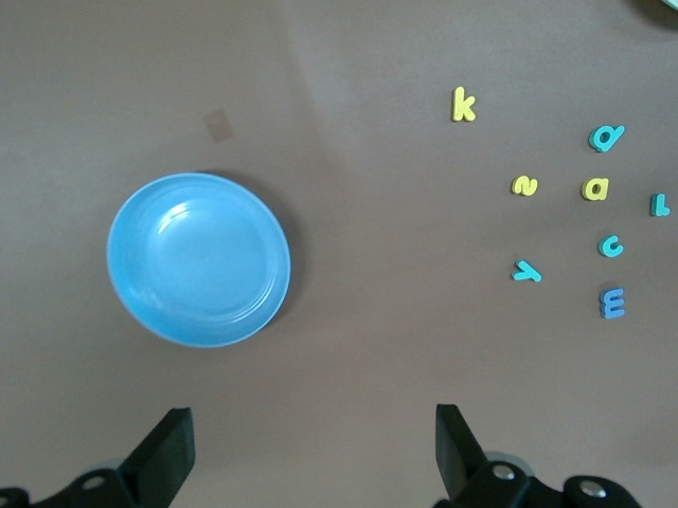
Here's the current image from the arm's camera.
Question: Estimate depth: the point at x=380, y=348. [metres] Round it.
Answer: Roughly 0.51 metres.

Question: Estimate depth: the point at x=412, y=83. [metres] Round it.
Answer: Roughly 0.43 metres.

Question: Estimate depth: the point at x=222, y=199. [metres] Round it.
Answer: Roughly 0.44 metres.

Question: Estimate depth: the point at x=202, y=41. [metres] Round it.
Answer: Roughly 0.41 metres.

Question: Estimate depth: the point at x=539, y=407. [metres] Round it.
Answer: Roughly 0.53 metres.

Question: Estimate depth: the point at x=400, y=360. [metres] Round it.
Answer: Roughly 0.51 metres.

